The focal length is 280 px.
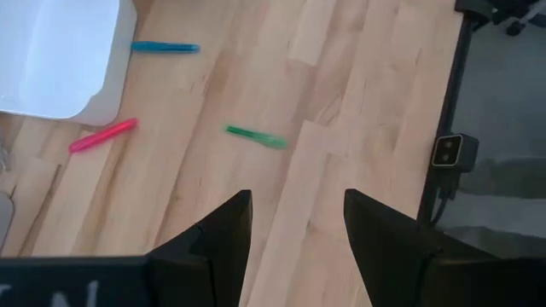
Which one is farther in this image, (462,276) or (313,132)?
(313,132)

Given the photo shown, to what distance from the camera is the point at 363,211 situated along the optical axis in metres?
0.09

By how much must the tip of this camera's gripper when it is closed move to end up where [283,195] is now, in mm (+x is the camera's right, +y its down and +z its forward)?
(1, 35, 267)

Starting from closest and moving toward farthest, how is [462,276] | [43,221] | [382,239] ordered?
[462,276], [382,239], [43,221]

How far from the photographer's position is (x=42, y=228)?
1.117 ft

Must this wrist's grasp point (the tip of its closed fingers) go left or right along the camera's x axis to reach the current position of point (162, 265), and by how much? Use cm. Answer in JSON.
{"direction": "left", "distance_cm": 2.6}

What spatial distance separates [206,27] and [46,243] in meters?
0.35

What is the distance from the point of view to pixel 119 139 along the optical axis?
14.22 inches

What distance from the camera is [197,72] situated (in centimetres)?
38.1

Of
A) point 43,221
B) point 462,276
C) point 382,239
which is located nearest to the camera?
point 462,276

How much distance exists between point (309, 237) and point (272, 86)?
0.21 m

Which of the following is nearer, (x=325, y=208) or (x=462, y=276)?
(x=462, y=276)

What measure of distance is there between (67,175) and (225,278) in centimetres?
37.8

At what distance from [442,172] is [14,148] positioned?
0.56 m

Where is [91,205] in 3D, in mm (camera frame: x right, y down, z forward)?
(-234, 64, 349)

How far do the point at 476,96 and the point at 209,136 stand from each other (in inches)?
17.28

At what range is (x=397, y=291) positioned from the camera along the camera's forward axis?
0.07 meters

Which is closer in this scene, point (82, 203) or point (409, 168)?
point (82, 203)

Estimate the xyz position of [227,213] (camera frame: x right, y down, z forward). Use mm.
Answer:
(-14, 17, 83)

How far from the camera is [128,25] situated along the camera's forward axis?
0.35 metres

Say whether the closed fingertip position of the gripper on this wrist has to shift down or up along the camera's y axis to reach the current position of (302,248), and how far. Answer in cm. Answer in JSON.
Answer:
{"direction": "down", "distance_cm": 10.6}

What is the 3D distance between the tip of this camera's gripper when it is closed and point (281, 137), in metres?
0.28

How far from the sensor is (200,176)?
1.206 ft

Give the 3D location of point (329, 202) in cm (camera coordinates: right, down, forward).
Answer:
(7.5, 6.4, 38.2)

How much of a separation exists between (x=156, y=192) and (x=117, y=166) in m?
0.06

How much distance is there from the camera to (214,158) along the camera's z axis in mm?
372

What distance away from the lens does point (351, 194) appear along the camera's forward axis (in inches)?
4.01
